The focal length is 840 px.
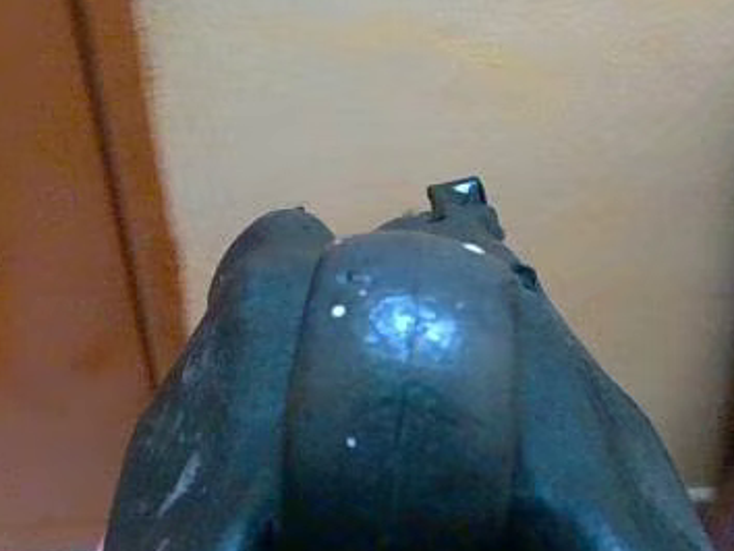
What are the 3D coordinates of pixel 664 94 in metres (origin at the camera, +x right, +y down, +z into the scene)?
(0.191, -0.118, 0.546)

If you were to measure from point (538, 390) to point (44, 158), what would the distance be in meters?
0.576

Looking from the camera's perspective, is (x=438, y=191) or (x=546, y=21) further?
(x=546, y=21)

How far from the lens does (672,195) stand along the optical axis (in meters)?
0.600

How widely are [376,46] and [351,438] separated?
485mm

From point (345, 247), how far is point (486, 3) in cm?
46.8

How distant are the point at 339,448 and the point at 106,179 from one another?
57.3 centimetres

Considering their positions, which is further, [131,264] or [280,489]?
[131,264]

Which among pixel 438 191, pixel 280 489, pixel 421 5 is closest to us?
pixel 280 489

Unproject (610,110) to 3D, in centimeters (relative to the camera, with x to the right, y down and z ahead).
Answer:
(15.9, -10.9, 55.3)

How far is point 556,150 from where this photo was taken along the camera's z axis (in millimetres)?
573

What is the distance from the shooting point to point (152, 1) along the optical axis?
1.625 feet

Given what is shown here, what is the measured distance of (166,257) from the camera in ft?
2.115

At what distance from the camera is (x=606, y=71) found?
1.754 ft

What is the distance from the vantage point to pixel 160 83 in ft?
1.759

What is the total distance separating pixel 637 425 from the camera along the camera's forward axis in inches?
2.82

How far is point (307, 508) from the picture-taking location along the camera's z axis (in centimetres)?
5.9

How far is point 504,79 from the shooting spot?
536 mm

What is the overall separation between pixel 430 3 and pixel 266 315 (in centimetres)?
46.7

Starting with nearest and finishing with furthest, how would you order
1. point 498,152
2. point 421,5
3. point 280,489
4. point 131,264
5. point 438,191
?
point 280,489
point 438,191
point 421,5
point 498,152
point 131,264

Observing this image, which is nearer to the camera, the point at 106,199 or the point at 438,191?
the point at 438,191

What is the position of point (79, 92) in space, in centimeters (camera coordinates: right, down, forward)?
(-19.3, -12.3, 54.0)

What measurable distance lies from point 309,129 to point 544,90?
155 millimetres
